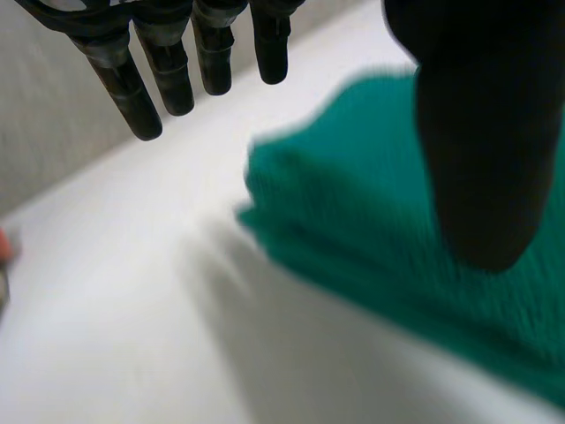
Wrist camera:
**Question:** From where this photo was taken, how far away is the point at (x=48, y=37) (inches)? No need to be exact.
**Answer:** About 21 inches

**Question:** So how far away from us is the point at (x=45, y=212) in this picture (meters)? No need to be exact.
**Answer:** About 0.50 meters

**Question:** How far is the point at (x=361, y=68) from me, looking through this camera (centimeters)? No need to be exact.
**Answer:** About 43 centimeters

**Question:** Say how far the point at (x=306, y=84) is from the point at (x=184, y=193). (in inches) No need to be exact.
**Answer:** About 9 inches

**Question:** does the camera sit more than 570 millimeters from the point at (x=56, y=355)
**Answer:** No

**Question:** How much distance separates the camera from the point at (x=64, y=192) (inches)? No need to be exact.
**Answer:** About 21 inches

